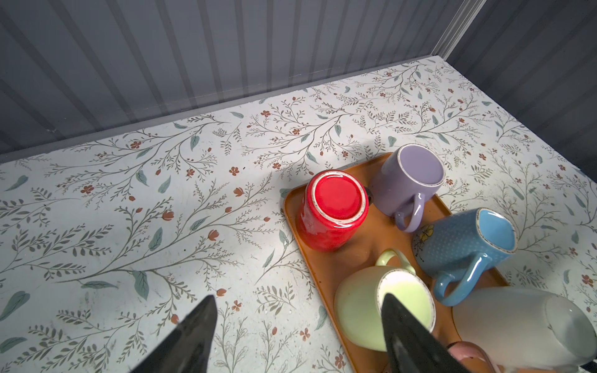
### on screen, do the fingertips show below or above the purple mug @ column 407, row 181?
Below

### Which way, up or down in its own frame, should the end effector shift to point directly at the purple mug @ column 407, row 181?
Down

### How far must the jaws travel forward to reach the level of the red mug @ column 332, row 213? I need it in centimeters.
15.0 cm

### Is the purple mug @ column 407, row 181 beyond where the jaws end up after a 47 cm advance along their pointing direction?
Nope

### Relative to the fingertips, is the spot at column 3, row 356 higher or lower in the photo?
Lower

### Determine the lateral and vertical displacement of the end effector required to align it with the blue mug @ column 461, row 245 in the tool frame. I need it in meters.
Right by 0.203 m / down by 0.089 m

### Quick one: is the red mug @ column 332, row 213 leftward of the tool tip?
Nope

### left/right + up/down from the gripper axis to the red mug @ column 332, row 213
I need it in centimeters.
Right by 4.3 cm / down by 5.1 cm

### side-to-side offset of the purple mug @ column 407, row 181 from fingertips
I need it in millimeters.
Right by 156 mm

